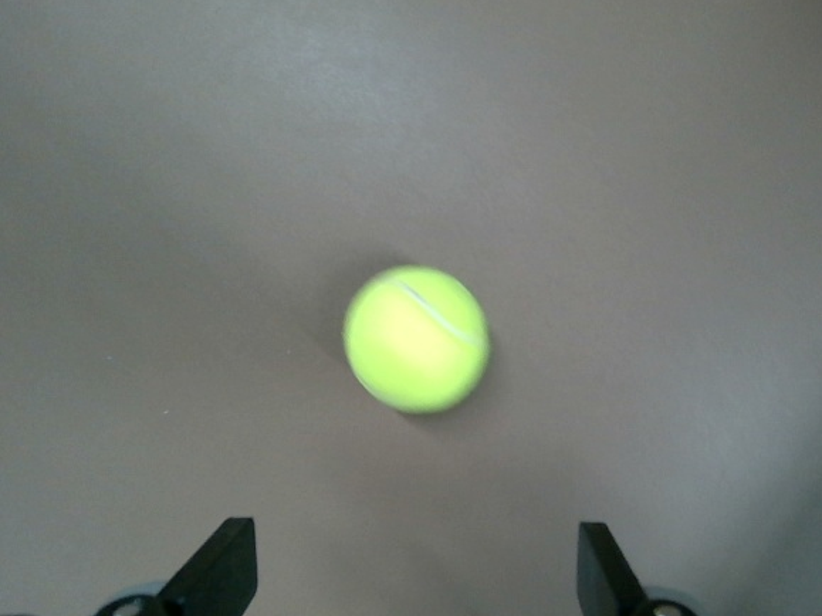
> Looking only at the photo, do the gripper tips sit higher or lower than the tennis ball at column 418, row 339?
lower
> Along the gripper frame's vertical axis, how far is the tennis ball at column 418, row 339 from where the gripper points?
up 4.7cm
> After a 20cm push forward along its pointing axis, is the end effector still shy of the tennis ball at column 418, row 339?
no
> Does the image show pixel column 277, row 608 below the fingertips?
yes
